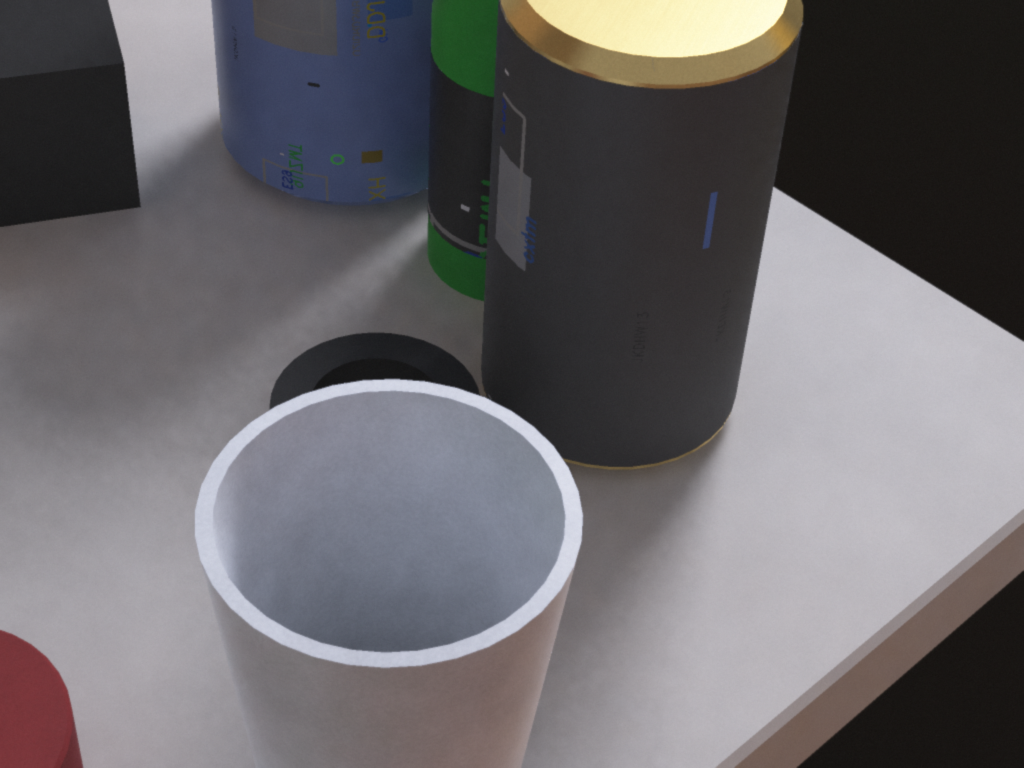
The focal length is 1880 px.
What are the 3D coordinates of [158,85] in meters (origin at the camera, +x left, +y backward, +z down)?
(0.109, -0.579, -0.092)

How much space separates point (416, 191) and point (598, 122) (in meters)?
0.149

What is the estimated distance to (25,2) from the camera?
1.707ft

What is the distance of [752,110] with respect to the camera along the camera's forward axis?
399mm

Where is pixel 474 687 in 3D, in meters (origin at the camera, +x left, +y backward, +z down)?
(0.006, -0.312, 0.050)

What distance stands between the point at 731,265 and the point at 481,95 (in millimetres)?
82

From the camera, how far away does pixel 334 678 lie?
305mm

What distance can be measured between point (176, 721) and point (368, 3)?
0.192 m

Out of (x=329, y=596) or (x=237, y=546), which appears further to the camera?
(x=329, y=596)

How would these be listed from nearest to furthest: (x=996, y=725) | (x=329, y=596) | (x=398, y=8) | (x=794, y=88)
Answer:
(x=329, y=596) → (x=398, y=8) → (x=794, y=88) → (x=996, y=725)

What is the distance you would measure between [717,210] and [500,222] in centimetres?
5.3

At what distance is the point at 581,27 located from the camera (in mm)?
391

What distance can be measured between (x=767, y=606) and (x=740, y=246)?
84mm

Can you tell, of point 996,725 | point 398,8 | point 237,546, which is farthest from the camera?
point 996,725

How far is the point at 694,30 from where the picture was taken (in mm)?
393

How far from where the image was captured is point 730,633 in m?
0.433

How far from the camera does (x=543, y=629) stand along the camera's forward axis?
12.50 inches

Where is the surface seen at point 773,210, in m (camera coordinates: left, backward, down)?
(-0.076, -0.548, -0.050)

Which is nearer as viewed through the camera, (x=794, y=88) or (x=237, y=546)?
(x=237, y=546)

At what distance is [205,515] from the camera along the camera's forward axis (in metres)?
0.322

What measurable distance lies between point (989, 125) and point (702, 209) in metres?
0.459

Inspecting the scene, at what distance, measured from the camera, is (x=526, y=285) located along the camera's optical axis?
0.436 meters

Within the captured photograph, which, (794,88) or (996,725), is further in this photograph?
(996,725)
